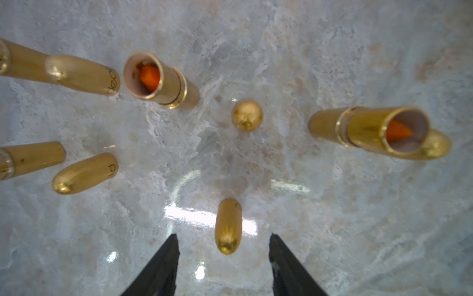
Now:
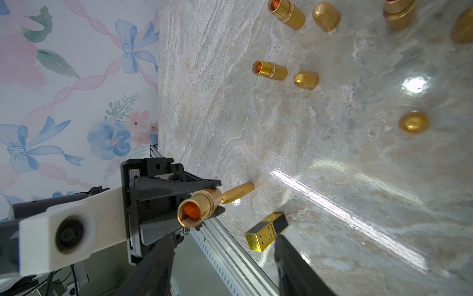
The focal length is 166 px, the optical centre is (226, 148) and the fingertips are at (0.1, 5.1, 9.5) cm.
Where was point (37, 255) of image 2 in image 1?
out of view
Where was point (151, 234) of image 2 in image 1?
out of view
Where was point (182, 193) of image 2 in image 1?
out of view
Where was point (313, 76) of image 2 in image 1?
[103, 165]
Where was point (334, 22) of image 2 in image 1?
[107, 86]
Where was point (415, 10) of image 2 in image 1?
[195, 90]
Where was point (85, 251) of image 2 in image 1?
out of view
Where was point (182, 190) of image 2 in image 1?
out of view
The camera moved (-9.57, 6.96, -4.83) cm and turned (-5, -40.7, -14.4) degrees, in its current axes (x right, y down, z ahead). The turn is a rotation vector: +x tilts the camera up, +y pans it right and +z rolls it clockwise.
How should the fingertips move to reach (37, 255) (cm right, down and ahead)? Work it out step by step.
In image 1: out of view, so can't triangulate
Depth by eye: about 9.4 cm
Right of the camera: about -10.8 cm
Down from the camera: about 5.7 cm
From the fingertips = (right, down, depth) - fingertips = (-10.8, 5.7, 9.4) - (0.1, 5.1, 9.5) = (-10.9, 0.6, -0.1) cm
Between the fingers? no
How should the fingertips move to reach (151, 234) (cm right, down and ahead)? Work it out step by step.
In image 1: out of view, so can't triangulate
Depth by eye: about 15.2 cm
Right of the camera: about -6.8 cm
Down from the camera: about 7.4 cm
From the fingertips = (right, down, depth) - fingertips = (-6.8, 7.4, 15.2) - (0.1, 5.1, 9.5) = (-6.9, 2.3, 5.7) cm
Between the fingers? no
